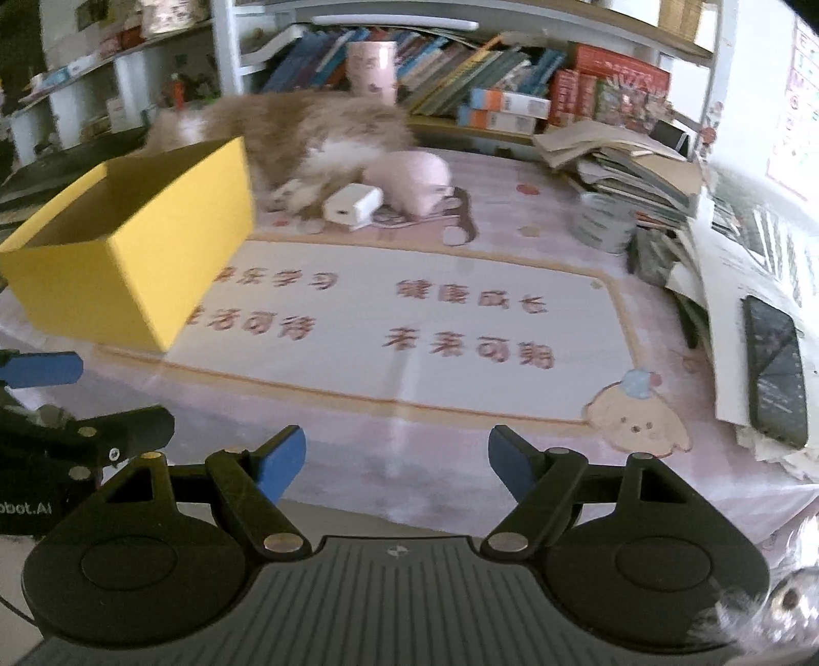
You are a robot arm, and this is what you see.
Q1. Find the true width of the white charger block at (x=353, y=204). A rough figure will do. Tell me briefly.
A1. Probably around 2 inches.

Q2. distance from camera to the pink checked cloth at (x=359, y=451)? A rough figure will do. Tell me briefly.
A2. About 10 inches from the camera.

Q3. What's the range from the camera to the printed mat at (x=409, y=328)? A rough figure will do. Tell me briefly.
A3. 13 inches.

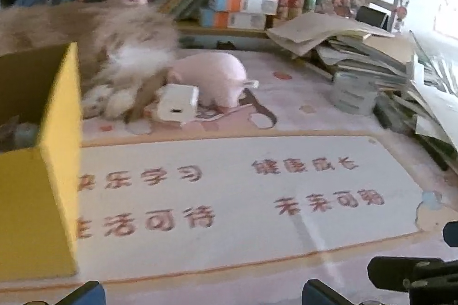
Q4. distance from camera to the pink plush pig at (x=210, y=78)? A rough figure will do. Tell me briefly.
A4. About 17 inches from the camera.

Q5. What's the range from the camera to the white charger block at (x=177, y=104)? A rough figure will do. Tell me briefly.
A5. 16 inches.

